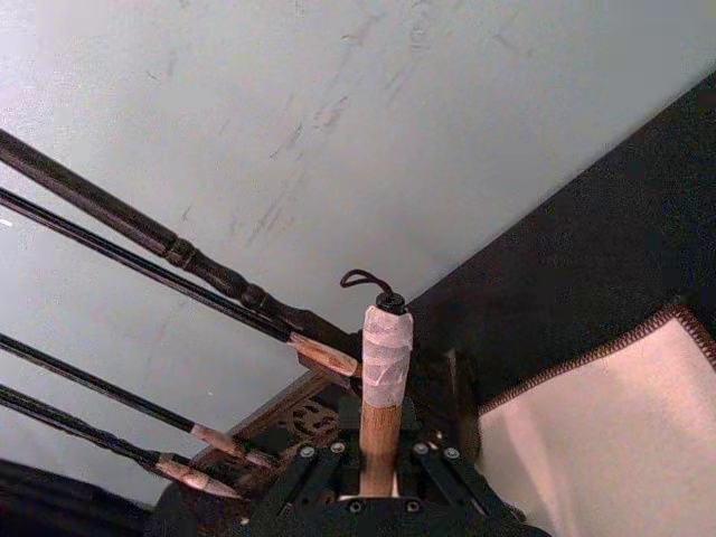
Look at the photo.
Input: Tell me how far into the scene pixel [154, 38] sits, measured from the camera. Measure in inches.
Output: 12 in
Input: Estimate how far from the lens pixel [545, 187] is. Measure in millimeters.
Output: 337 mm
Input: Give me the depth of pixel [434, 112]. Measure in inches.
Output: 12 in
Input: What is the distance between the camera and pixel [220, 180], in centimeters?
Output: 37 cm
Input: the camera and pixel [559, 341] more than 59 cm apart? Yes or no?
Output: No
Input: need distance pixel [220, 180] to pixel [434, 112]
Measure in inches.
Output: 7 in
